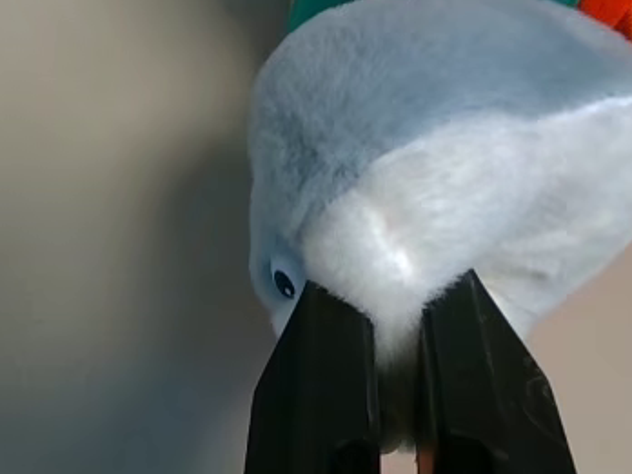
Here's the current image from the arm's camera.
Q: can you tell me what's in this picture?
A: a close-up of a grey and white plush toy with a cartoon eye, its white fuzzy part between two black gripper fingers, with bits of green and orange-red at the top edge.
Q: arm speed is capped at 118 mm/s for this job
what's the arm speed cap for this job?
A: 118 mm/s
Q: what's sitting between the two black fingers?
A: the white fuzzy part of a plush toy
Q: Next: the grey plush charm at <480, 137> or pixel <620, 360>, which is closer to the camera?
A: the grey plush charm at <480, 137>
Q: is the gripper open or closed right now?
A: mostly closed, with a narrow gap
